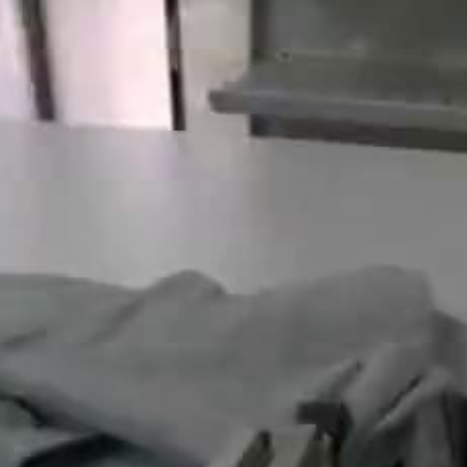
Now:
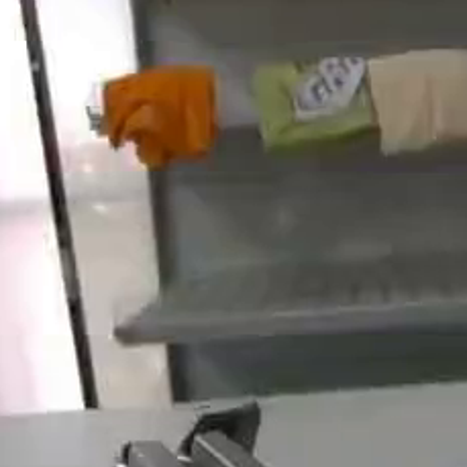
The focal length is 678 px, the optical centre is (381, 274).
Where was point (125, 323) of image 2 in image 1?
[215, 88]
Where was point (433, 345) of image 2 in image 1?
out of view
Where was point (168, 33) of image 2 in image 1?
out of view
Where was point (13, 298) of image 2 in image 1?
[104, 62]
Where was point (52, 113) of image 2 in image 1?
out of view
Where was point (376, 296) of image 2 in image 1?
out of view
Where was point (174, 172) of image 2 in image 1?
out of view
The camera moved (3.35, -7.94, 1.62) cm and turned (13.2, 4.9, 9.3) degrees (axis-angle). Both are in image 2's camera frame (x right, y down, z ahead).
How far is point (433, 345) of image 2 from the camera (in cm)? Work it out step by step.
In image 1: out of view, so can't triangulate
Depth ~ 154.9 cm
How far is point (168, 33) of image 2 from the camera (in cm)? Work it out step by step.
In image 1: out of view, so can't triangulate
Depth ~ 149.3 cm
